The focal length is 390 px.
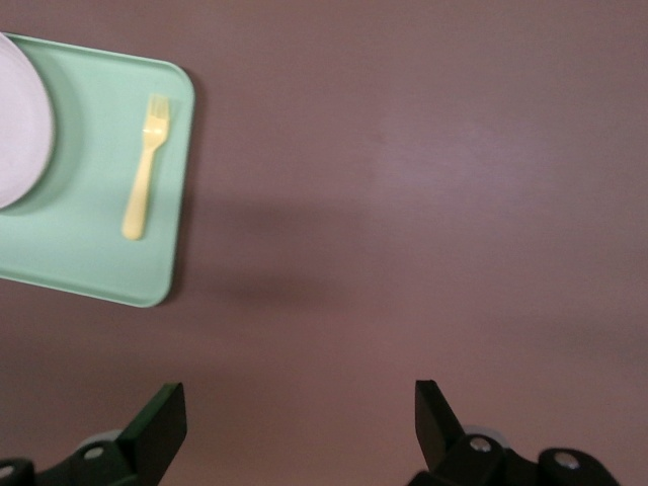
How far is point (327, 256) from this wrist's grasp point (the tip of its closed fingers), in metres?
0.26

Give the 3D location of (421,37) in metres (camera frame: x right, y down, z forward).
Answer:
(0.092, -0.200, 0.376)

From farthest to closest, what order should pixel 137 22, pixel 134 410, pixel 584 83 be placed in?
pixel 134 410
pixel 137 22
pixel 584 83

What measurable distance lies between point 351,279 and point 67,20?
1.323 feet

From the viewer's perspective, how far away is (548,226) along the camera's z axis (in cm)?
39.3

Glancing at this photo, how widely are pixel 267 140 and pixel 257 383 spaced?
272 millimetres

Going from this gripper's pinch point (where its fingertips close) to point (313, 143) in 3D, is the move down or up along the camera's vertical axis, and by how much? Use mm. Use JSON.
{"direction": "up", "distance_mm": 164}

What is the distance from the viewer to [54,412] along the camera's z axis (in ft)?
1.59

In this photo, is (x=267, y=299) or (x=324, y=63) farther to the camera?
(x=267, y=299)

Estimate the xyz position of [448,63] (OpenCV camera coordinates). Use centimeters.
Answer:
(11.8, -17.6, 37.8)

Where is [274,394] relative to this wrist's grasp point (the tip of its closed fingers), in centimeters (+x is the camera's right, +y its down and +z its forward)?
(-4.9, 11.3, 28.7)

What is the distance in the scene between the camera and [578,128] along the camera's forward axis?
1.233 ft

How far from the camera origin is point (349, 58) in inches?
15.16

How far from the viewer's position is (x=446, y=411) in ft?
0.40

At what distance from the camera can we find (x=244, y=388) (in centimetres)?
45.3

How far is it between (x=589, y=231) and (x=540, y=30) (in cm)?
20.0

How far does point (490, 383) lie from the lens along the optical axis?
16.72 inches

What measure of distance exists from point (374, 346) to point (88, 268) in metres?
0.34

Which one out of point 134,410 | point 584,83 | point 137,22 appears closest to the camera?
point 584,83

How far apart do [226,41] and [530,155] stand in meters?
0.32

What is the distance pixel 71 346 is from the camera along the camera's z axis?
46.6 centimetres

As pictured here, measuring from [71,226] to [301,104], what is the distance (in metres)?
0.29

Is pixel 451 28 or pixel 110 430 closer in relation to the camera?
pixel 451 28

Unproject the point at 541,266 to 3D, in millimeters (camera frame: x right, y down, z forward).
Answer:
(220, 23, 400)

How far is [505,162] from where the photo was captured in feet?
1.27

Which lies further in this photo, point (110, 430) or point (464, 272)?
point (110, 430)

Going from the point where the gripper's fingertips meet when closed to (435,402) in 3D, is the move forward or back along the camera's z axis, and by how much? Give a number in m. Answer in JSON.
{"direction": "back", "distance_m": 0.035}
